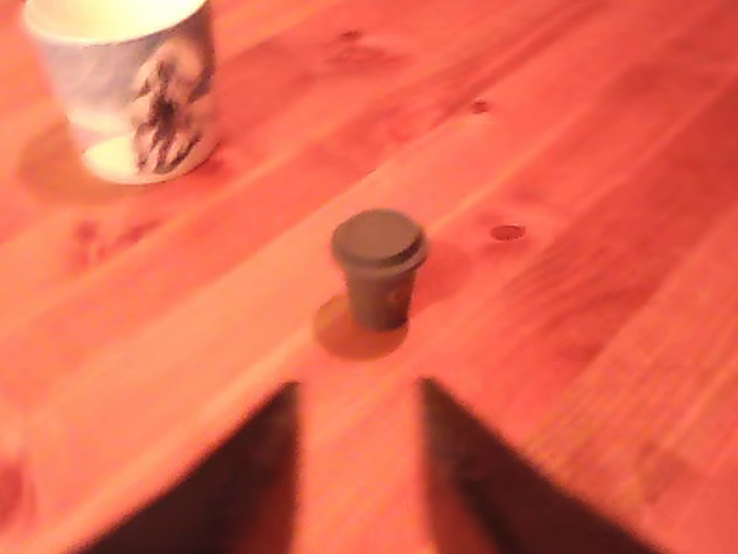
In this image, pixel (455, 90) is behind pixel (110, 256) by roughly 9.6 centimeters.
distance from pixel (151, 198) to pixel (205, 528) is roughly 32.5 centimeters
Comparing pixel (727, 523) with pixel (205, 528), the nearer to the camera is pixel (205, 528).
Along the camera's viewing axis, pixel (677, 398) is 30.8 centimeters out.
Measured from the camera, pixel (73, 56) is 34.9 centimeters away.
Pixel (151, 198) sits 39.3 centimeters from the camera.
